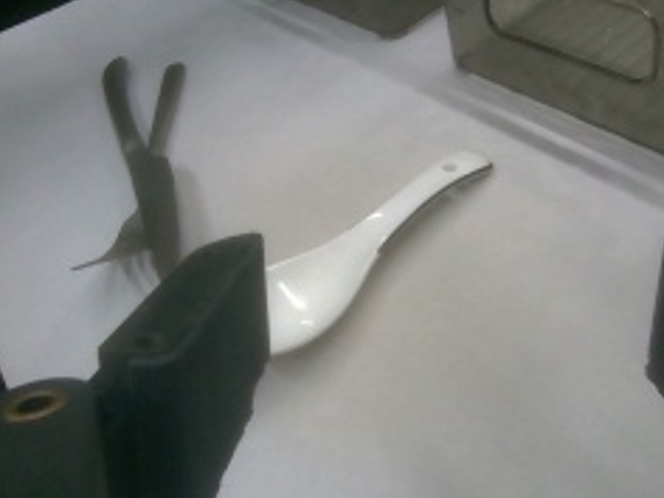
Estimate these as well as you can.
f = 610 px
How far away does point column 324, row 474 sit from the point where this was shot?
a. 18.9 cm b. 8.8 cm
a. 18.9 cm
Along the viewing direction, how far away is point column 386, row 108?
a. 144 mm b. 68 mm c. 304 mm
c. 304 mm
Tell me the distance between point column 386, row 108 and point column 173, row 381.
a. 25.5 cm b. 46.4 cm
a. 25.5 cm
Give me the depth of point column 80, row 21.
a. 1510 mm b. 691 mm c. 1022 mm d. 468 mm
d. 468 mm
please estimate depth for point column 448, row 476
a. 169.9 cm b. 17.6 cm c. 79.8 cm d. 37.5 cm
b. 17.6 cm
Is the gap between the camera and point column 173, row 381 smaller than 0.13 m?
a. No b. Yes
b. Yes
